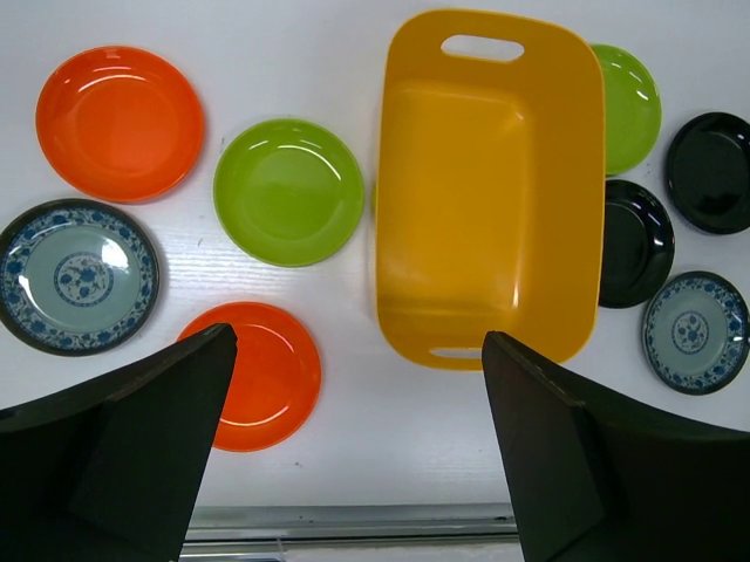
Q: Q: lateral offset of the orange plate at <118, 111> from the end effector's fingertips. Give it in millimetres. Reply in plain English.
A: With respect to the gripper tips, the lateral displacement of the orange plate at <118, 111> is 251 millimetres left.
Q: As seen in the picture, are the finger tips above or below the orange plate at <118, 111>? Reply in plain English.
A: In the picture, the finger tips are below the orange plate at <118, 111>.
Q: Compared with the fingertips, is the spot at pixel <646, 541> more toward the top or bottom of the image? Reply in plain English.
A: The spot at pixel <646, 541> is nearer the bottom of the image than the fingertips.
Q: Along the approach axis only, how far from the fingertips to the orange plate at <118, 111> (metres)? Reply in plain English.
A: The remaining forward travel before the fingers are even with the orange plate at <118, 111> is 0.336 metres.
